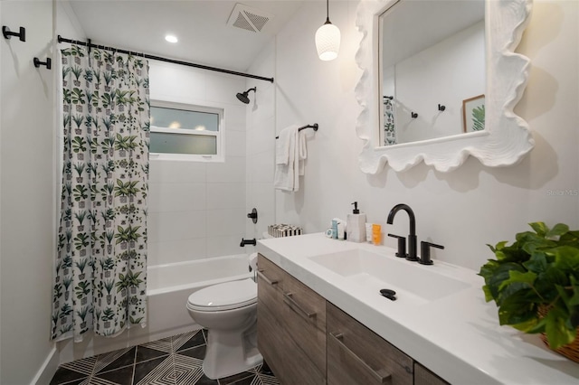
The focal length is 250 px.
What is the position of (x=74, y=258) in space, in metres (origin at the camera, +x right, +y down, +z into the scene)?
(-1.44, 0.44, 1.70)

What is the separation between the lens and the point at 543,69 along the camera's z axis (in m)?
0.74

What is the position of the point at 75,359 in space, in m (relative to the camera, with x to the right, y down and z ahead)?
(-1.49, 1.16, 1.77)

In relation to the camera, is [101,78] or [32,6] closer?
[32,6]

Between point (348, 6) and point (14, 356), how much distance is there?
8.13 ft

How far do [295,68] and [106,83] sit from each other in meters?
1.39

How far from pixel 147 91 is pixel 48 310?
5.31ft

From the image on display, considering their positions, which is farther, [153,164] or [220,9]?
[153,164]

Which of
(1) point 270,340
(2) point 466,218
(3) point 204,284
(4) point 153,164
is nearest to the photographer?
(2) point 466,218

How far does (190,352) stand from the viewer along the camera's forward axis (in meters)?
1.86

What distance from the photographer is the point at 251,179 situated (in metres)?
2.92

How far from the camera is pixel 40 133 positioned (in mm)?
1479

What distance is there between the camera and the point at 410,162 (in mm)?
1104

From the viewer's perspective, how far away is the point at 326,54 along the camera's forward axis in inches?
54.1

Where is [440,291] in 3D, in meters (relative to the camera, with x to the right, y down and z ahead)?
(0.53, 0.35, 0.90)

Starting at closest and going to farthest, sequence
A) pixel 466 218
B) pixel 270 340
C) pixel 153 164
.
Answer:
pixel 466 218 → pixel 270 340 → pixel 153 164

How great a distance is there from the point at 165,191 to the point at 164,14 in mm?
1561

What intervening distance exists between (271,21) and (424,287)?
219 centimetres

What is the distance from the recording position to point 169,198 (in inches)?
105

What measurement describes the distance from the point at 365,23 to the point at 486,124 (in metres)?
0.81

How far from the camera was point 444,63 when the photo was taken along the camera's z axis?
103 cm

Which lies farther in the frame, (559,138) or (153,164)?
(153,164)

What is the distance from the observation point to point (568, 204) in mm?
704
